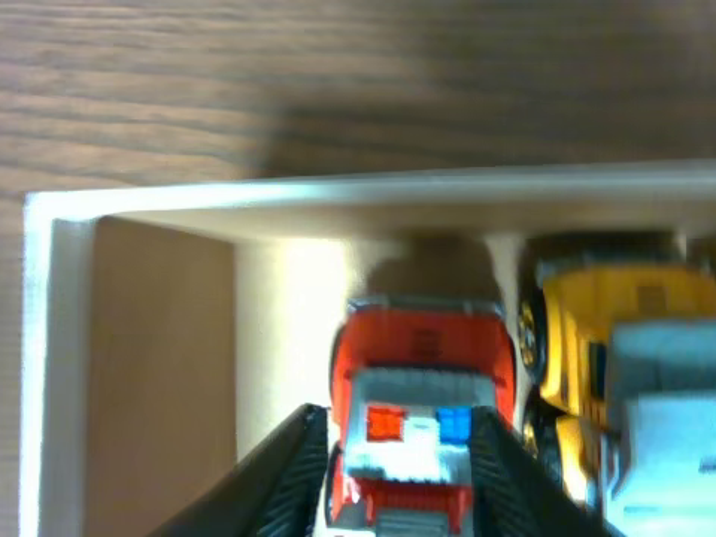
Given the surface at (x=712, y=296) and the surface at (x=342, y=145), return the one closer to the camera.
the surface at (x=712, y=296)
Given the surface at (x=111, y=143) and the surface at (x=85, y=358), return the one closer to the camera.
the surface at (x=85, y=358)
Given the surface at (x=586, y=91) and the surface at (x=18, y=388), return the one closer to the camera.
the surface at (x=586, y=91)
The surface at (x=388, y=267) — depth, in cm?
roughly 19.5 cm
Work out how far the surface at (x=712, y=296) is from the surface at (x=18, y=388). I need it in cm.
roughly 26.6 cm
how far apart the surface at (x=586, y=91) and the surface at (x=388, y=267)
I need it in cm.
roughly 10.7 cm
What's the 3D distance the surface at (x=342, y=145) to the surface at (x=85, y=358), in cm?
roughly 12.6 cm
